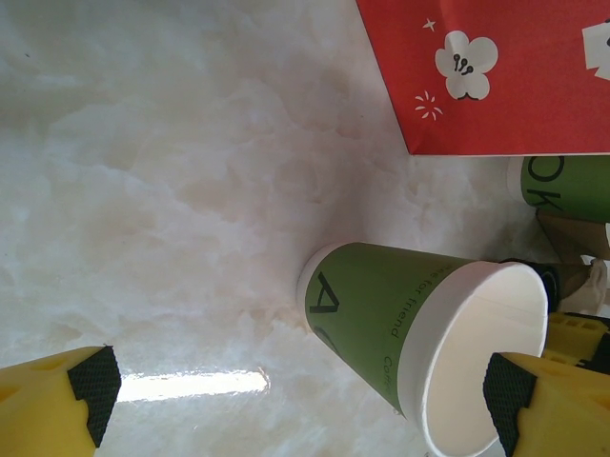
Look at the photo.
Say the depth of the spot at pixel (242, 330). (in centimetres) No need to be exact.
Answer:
around 22 centimetres
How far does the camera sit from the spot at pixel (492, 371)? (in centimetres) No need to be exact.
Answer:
around 9 centimetres
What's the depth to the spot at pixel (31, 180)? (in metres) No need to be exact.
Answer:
around 0.15 metres
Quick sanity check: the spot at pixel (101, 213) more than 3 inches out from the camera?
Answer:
yes
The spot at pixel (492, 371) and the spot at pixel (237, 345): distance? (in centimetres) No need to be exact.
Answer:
around 15 centimetres
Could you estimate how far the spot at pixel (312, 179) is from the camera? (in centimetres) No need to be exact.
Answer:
around 22 centimetres
